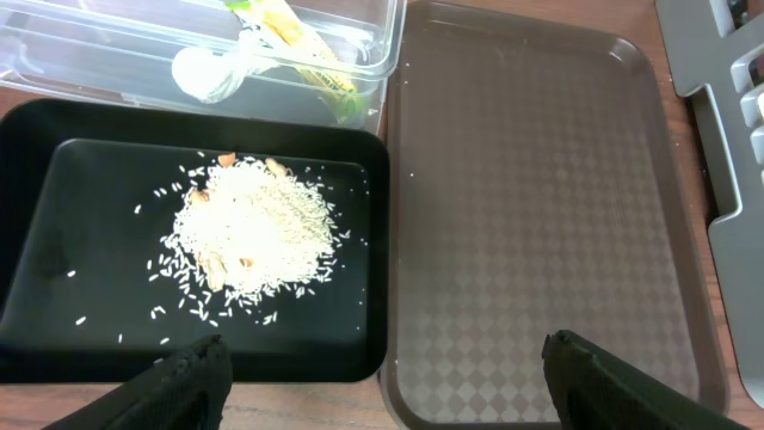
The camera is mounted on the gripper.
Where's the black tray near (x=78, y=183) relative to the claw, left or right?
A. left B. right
A.
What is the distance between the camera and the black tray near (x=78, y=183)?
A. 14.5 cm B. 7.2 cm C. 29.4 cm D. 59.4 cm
C.
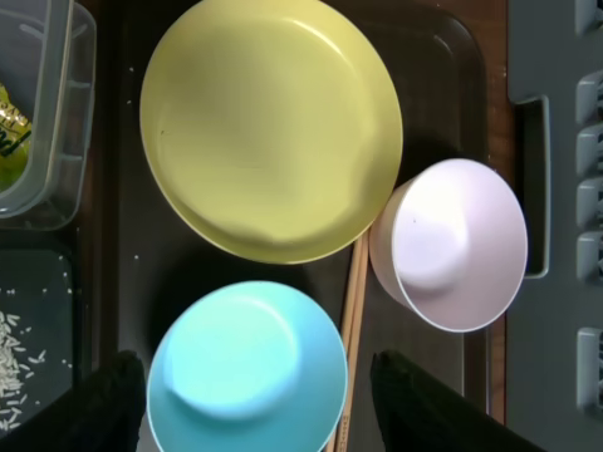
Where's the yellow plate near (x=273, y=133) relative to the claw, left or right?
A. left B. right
B.
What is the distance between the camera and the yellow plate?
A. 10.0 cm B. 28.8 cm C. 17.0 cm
B.
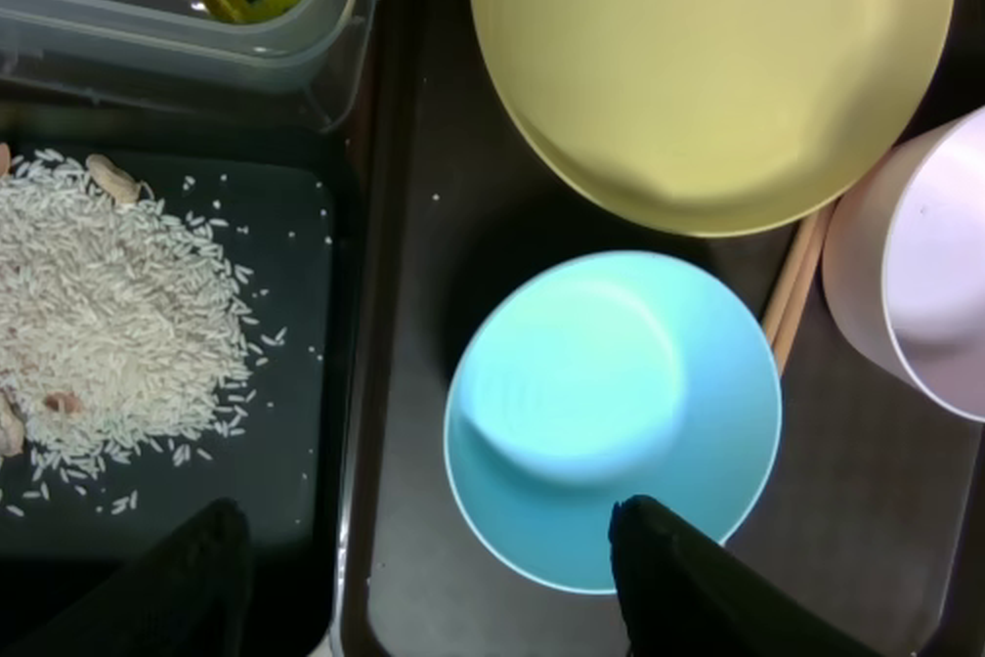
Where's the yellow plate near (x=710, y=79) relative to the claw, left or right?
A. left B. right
B.
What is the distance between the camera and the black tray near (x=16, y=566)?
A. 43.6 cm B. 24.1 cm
B.
